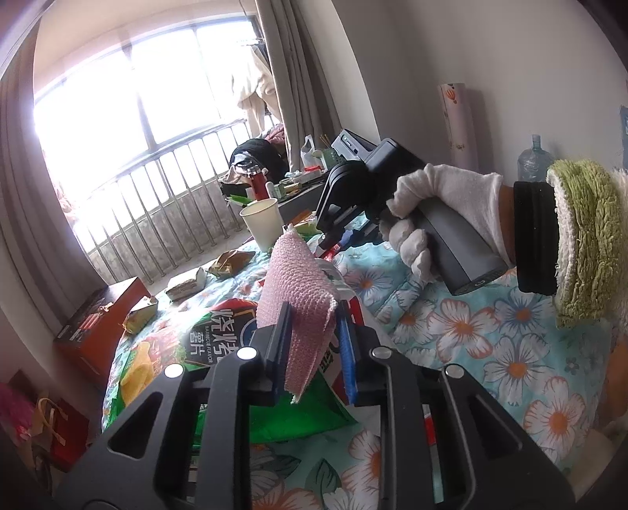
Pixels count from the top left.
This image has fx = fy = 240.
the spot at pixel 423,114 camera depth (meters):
1.43
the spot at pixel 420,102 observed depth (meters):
1.39
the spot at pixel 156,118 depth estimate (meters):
1.70
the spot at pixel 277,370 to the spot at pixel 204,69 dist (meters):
2.86
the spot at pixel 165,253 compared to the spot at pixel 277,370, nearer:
spot at pixel 277,370
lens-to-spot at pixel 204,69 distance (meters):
1.82
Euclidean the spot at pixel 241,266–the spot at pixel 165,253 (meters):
2.02
